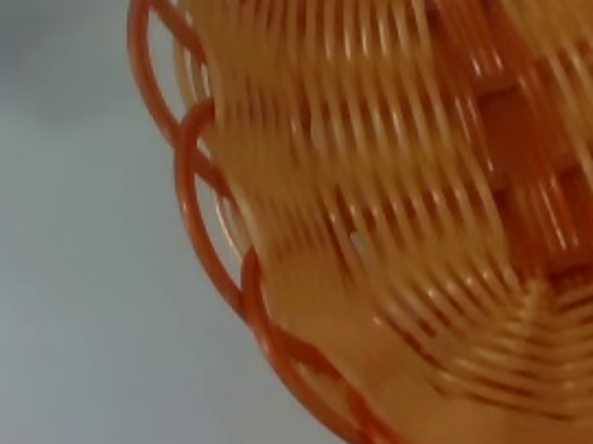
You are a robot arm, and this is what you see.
Input: Is the spot at pixel column 184, row 379 more distant from the camera than 50 cm?
Output: no
Input: Is the spot at pixel column 112, row 1 more distant from the camera than 10 cm?
Output: yes
Input: Is the spot at pixel column 160, row 132 more distant from the camera than 47 cm?
Output: no
Input: Is the spot at pixel column 27, row 333 more distant from the camera than 10 cm?
Output: yes
